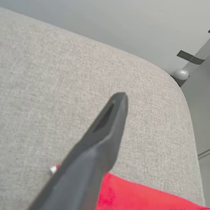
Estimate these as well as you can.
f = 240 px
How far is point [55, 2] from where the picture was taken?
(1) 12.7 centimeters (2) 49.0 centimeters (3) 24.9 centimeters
2
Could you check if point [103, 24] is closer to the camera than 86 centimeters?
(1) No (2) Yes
2
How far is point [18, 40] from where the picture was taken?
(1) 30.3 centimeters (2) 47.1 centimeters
1
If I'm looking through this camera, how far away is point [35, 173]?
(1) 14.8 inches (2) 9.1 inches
2
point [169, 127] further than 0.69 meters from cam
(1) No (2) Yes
1
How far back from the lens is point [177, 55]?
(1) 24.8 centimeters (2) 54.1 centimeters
2
